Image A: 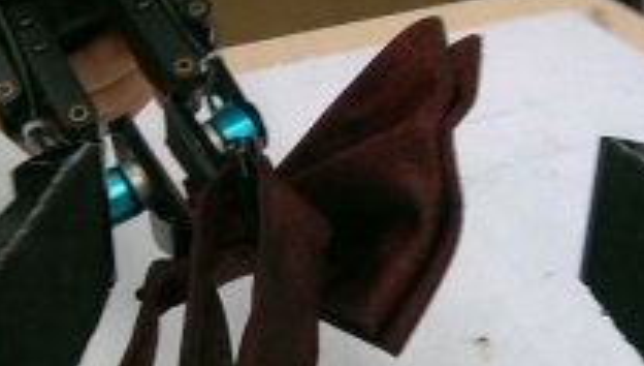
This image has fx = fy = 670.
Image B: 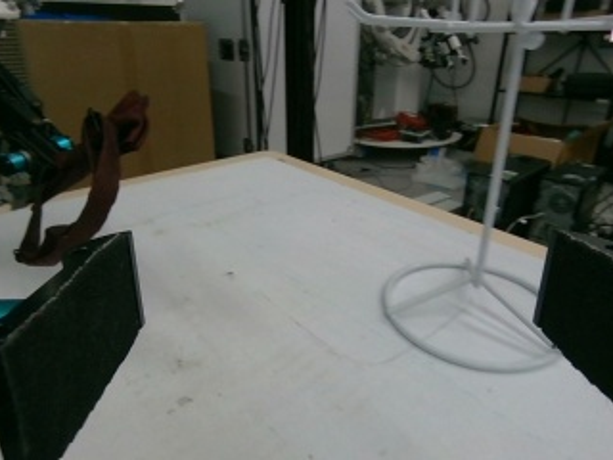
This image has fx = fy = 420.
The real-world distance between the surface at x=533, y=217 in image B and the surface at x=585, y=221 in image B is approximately 8.4 inches.
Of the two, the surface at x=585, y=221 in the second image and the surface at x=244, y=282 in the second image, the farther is the surface at x=585, y=221 in the second image.
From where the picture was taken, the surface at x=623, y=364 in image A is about 12.1 inches away.
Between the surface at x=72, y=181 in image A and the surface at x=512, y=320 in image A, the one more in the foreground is the surface at x=72, y=181 in image A.
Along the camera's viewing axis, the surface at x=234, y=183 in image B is 23.9 inches out.
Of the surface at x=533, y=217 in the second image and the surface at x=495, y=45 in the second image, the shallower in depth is the surface at x=533, y=217 in the second image.
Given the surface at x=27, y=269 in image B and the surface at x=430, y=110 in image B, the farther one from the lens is the surface at x=430, y=110 in image B.
